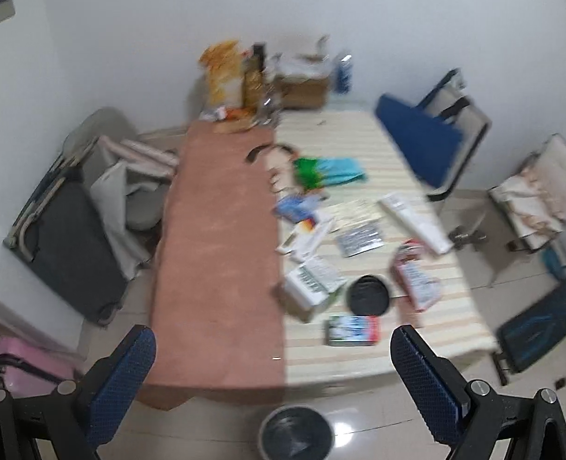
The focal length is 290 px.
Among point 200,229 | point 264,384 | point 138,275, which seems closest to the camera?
point 264,384

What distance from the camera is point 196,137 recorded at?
36.26 inches

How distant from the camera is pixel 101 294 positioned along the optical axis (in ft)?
3.689

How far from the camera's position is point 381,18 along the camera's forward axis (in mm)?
890

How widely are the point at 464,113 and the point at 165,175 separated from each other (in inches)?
51.73

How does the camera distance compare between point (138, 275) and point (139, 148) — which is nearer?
point (139, 148)

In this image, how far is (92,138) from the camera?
3.380 feet

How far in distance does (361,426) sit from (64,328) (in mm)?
1348

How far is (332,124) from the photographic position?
0.956m

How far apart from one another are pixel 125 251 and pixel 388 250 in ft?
3.800

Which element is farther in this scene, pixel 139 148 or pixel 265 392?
pixel 139 148

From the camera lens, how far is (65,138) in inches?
39.18

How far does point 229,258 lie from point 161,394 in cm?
32.6

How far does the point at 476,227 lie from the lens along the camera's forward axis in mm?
1411

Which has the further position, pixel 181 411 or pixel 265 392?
pixel 181 411

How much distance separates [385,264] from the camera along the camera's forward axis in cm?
58.1

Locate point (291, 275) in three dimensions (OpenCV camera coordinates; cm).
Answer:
(1.5, 7.6, 47.4)

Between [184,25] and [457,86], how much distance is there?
4.117ft

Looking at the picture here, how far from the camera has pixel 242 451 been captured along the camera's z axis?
84.1cm

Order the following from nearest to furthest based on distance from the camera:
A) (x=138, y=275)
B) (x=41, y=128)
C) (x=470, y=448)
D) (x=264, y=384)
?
(x=470, y=448) < (x=264, y=384) < (x=41, y=128) < (x=138, y=275)

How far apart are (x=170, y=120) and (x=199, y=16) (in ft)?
1.751

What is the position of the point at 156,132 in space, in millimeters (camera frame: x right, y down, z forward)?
(-621, -491, 1266)

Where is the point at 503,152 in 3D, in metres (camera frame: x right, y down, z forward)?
(1.477, -0.537, 1.436)
